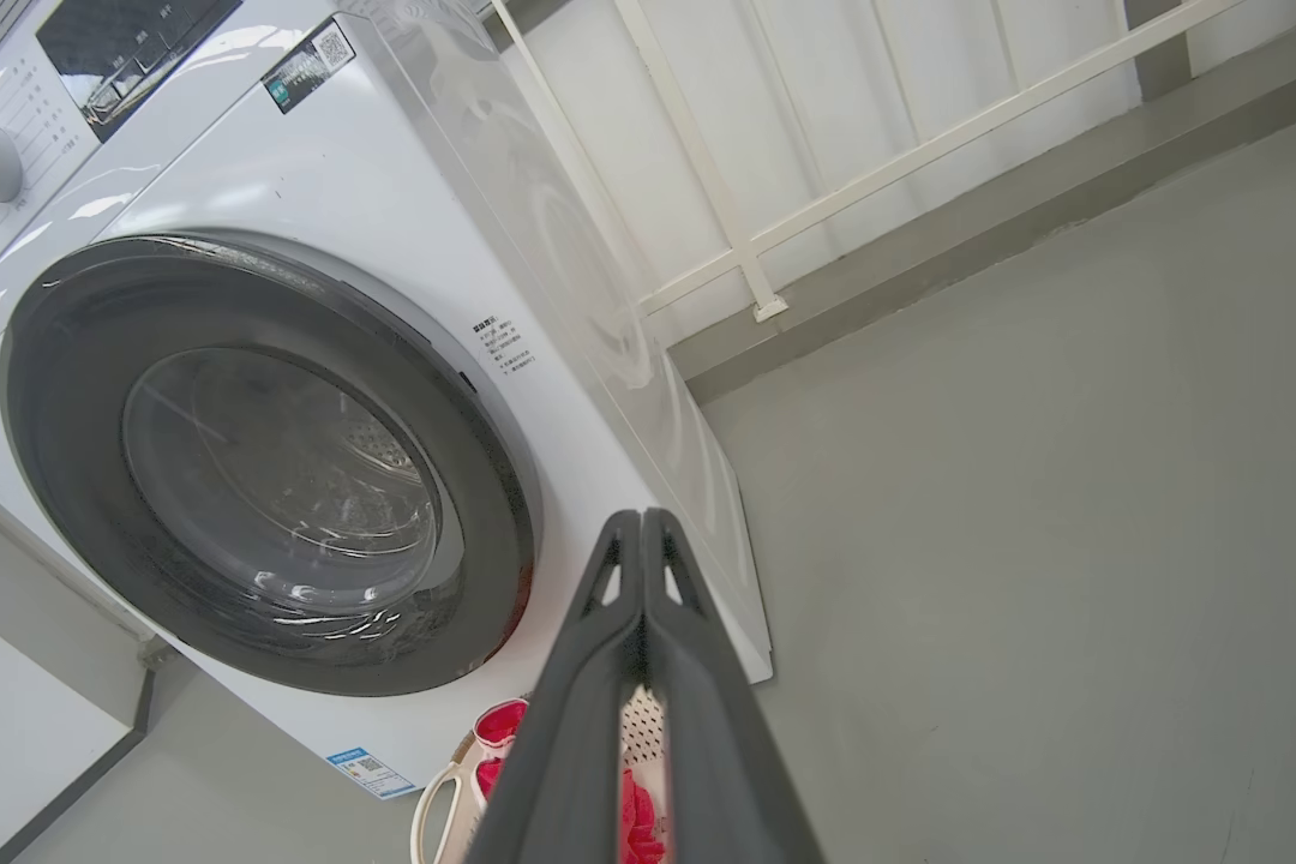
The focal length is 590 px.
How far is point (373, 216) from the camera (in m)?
0.42
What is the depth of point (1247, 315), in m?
0.67
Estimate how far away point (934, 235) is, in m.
1.17
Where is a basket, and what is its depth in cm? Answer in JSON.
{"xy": [437, 804], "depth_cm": 59.4}
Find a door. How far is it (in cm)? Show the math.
Position in the image: (71, 397)
Opposite edges: (27, 294), (508, 634)
Size in pixels = √((508 - 27)² + (634 - 294)²) = 589 px
True size ≈ 45.3 cm
Depth = focal length × true size / size in pixels = 590 × 45.3 / 589 = 45.4 cm
